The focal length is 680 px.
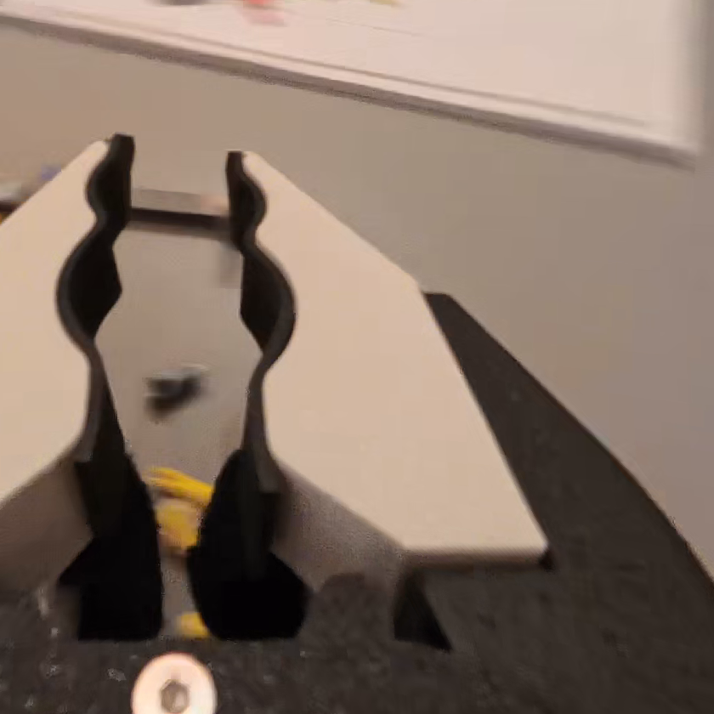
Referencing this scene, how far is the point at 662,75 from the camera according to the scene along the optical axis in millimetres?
256

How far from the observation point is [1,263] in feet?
0.293

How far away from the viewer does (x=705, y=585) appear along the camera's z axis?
2.96 inches

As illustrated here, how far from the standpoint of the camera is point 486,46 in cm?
25.5

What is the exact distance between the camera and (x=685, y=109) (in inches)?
9.96

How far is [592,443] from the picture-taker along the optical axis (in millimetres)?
85
